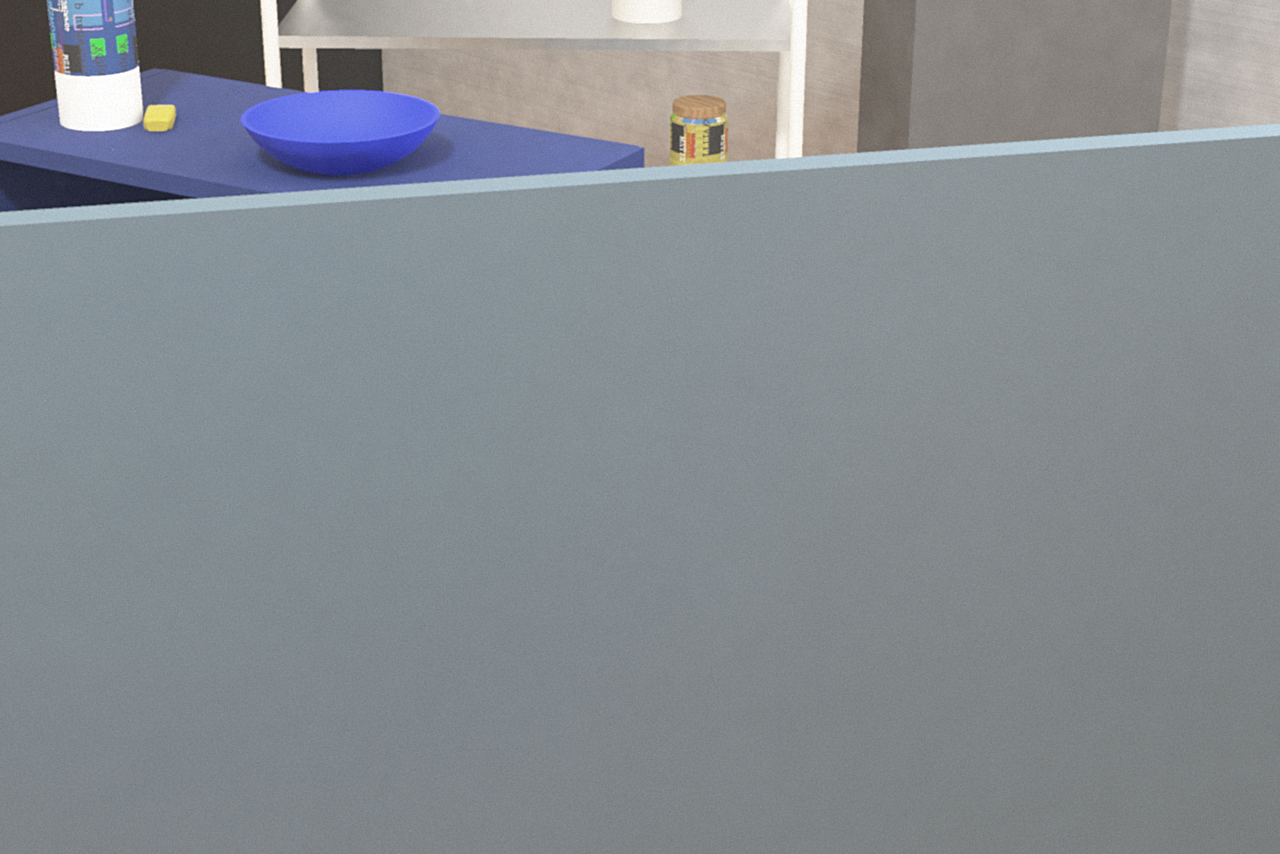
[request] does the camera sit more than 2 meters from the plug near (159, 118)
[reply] no
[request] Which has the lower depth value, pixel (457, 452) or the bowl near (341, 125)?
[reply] pixel (457, 452)
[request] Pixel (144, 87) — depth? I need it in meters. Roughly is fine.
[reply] 1.7 meters
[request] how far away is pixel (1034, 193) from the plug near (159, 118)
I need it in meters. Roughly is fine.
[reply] 0.7 meters
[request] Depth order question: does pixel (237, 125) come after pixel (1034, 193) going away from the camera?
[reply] yes
